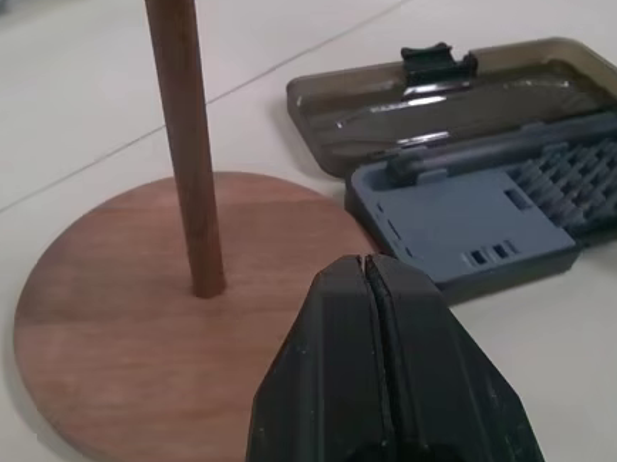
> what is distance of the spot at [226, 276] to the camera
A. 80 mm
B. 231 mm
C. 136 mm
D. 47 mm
B
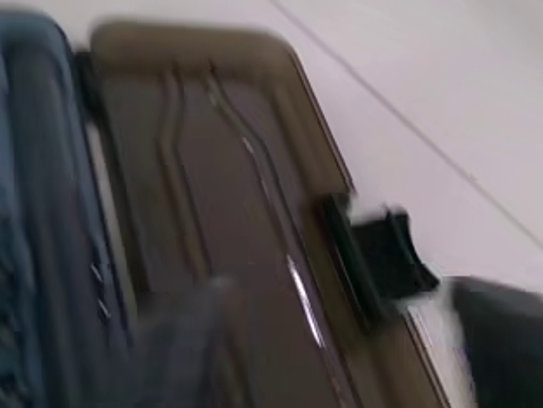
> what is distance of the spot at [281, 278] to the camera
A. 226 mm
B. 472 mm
A
